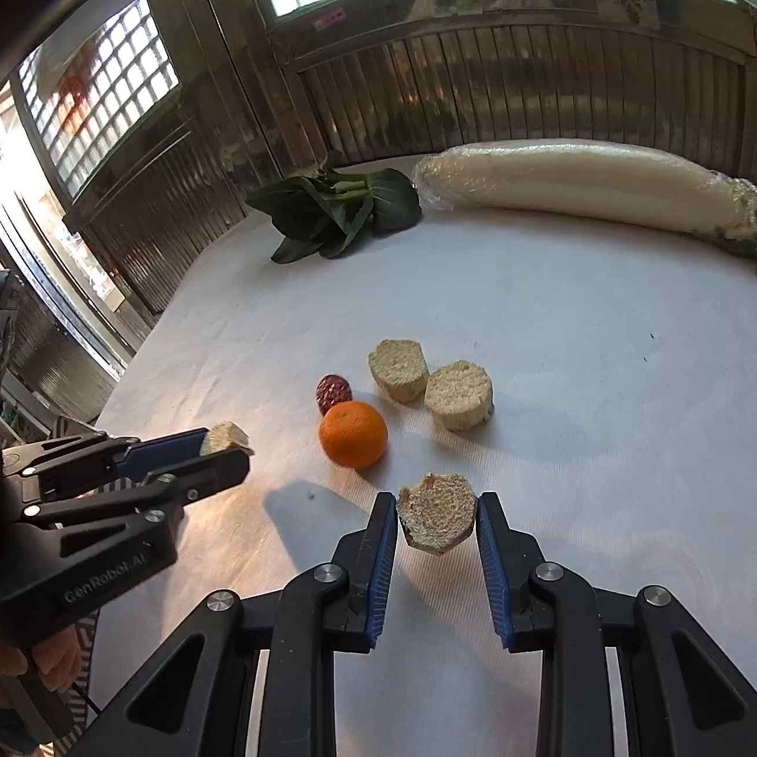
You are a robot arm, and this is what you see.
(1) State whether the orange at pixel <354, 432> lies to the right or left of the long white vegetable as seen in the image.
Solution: Left
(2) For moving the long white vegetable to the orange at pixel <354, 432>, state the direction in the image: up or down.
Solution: Down
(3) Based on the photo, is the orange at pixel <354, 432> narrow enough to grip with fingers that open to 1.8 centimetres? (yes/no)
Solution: No
